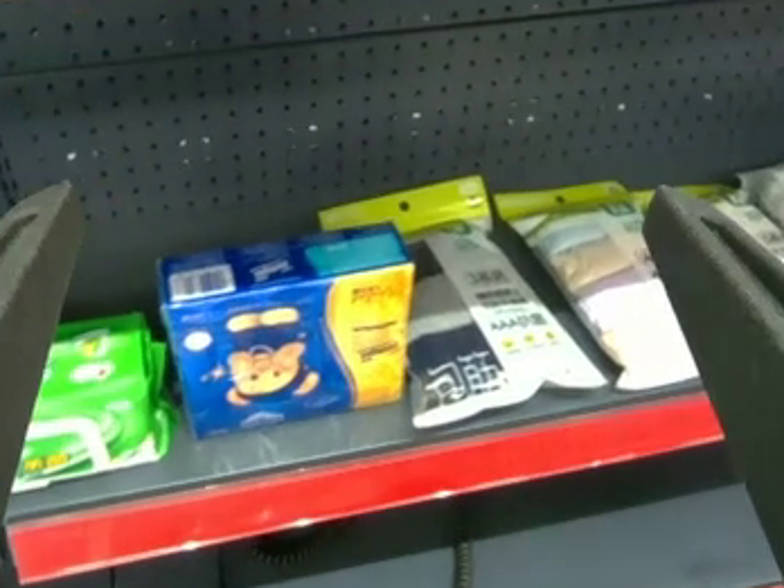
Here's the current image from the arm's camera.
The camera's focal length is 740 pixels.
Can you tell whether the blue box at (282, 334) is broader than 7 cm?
yes

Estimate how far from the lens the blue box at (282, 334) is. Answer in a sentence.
From the viewpoint of this photo, the blue box at (282, 334) is 48.2 cm away.

